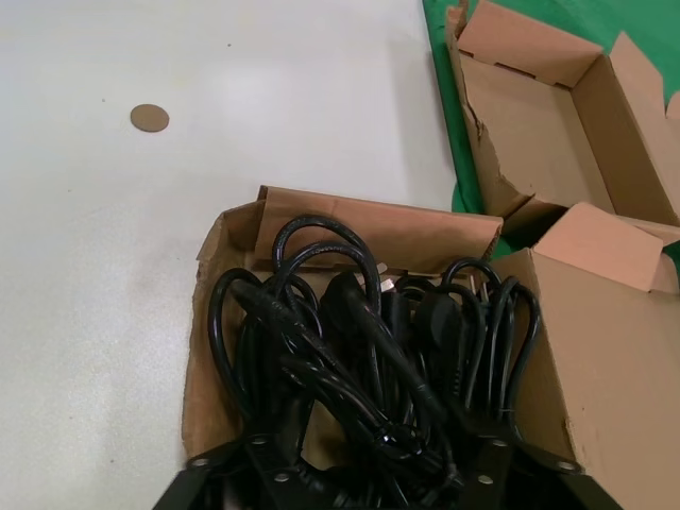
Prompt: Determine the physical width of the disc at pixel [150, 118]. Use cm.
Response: Somewhere near 2.7cm.

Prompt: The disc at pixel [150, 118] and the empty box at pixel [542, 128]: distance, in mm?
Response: It's about 393mm.

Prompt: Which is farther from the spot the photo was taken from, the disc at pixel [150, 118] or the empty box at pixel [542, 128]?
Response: The empty box, it's more distant.

